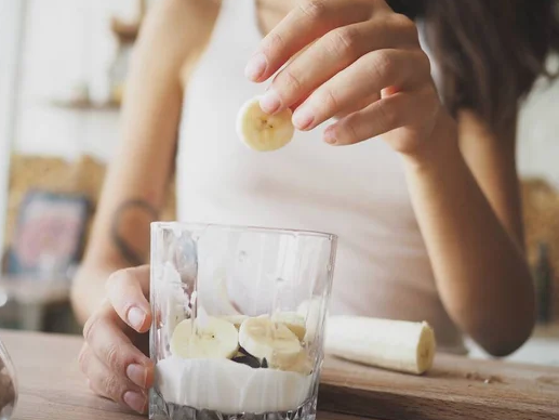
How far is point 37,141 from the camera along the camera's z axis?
251 centimetres

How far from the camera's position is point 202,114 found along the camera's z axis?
97 cm

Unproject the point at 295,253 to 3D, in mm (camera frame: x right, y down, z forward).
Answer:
(9, 26, 361)

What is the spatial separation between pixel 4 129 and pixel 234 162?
6.26 feet

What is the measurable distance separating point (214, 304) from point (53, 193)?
6.97 feet

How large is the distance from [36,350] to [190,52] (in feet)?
1.91

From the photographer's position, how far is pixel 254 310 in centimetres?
36

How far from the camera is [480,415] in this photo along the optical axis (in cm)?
41

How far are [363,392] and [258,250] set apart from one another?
0.50ft

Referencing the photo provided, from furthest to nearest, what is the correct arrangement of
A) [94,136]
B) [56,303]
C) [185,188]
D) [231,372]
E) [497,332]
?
1. [94,136]
2. [56,303]
3. [185,188]
4. [497,332]
5. [231,372]

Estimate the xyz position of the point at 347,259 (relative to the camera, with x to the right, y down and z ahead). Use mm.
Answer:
(100, 72, 904)

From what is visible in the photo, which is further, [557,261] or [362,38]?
[557,261]

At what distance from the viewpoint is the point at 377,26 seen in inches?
17.5

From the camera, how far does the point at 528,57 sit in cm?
99

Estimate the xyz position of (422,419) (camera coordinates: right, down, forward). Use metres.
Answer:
(0.10, 0.14, 0.42)

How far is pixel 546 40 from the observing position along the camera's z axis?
102cm

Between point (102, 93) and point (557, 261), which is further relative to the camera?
point (102, 93)

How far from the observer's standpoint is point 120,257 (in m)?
0.89

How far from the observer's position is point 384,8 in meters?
0.48

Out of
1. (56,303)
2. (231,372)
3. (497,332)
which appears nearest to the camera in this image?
(231,372)

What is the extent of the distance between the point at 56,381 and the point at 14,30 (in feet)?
7.98

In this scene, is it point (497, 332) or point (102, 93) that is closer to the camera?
point (497, 332)

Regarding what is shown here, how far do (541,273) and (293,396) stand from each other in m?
1.81
